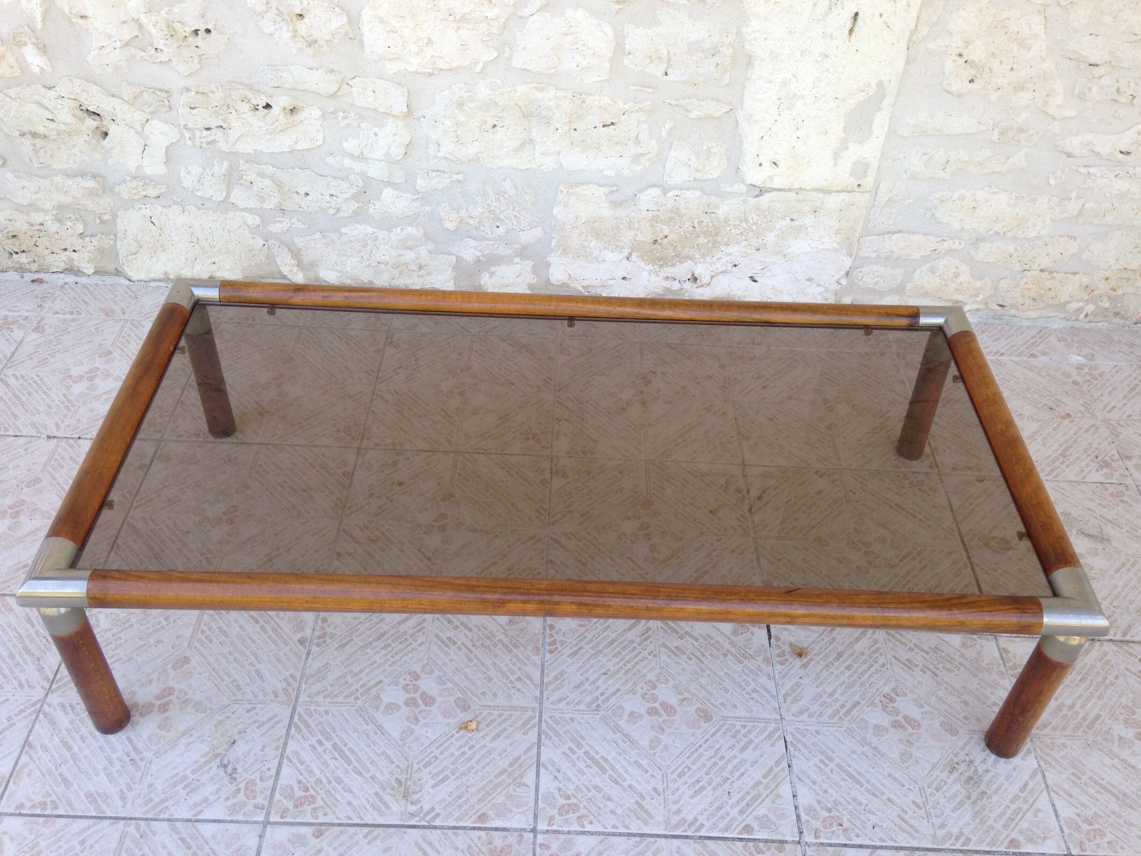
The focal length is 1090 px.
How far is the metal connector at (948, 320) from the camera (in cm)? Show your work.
Edge pixels: (918, 325), (971, 326)
Physical size ≈ 8.6 cm
Apparent size = √((971 − 918)² + (326 − 325)²) = 53 px
Distance from the camera = focal length × physical size / apparent size = 1090 × 8.6 / 53 = 176.9 cm
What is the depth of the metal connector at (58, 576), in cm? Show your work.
Edge pixels: (16, 593), (86, 593)
Physical size ≈ 8.5 cm
Apparent size = 86 − 16 = 70 px
Distance from the camera = focal length × physical size / apparent size = 1090 × 8.5 / 70 = 132.4 cm
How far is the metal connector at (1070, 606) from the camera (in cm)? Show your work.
Edge pixels: (1074, 567), (1074, 636)
Physical size ≈ 8.6 cm
Apparent size = 636 − 567 = 69 px
Distance from the camera = focal length × physical size / apparent size = 1090 × 8.6 / 69 = 135.9 cm
